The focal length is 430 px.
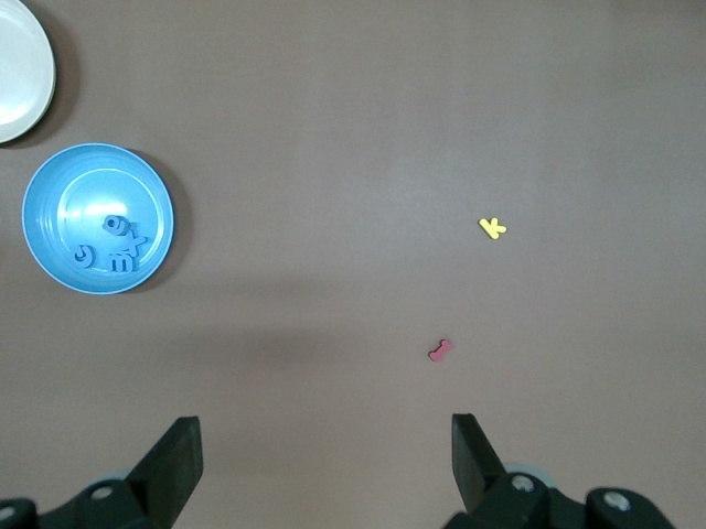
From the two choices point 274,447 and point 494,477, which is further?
point 274,447

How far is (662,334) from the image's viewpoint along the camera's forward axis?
59.7cm

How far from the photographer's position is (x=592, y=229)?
58.6 cm

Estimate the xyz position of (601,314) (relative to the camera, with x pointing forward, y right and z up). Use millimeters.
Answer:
(594, 346, -68)

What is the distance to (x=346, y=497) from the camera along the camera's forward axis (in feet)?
2.005

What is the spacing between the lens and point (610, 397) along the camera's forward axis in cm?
60.3

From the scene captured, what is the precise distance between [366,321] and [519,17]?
459mm

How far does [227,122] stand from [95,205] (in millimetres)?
212

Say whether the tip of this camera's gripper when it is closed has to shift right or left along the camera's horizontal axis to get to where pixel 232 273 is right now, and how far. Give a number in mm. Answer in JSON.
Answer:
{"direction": "left", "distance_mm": 158}

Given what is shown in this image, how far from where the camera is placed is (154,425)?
1.974 ft

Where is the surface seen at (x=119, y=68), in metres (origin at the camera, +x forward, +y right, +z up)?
(0.567, -0.316, 0.265)

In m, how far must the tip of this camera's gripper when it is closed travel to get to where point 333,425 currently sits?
0.470

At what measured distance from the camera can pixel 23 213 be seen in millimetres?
552

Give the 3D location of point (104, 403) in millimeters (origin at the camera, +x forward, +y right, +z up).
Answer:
(599, -355, -195)

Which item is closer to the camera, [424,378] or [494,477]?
[494,477]

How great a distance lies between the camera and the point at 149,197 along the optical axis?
57.3 cm

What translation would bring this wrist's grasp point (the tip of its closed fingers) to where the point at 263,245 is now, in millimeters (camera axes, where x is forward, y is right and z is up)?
(421, -115, 88)

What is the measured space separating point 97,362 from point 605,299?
717mm

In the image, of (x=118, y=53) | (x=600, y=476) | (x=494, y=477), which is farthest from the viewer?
(x=600, y=476)

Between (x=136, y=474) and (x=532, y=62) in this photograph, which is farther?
(x=532, y=62)

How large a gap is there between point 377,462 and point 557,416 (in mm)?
265

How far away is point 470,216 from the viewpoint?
58.4cm

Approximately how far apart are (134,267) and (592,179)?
63.9cm

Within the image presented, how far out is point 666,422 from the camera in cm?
60.6

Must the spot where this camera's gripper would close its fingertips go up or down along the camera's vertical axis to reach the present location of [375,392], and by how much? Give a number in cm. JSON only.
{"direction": "down", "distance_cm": 11.9}

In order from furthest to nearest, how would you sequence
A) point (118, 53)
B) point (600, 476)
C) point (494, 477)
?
point (600, 476) > point (118, 53) > point (494, 477)

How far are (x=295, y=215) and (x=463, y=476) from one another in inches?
19.03
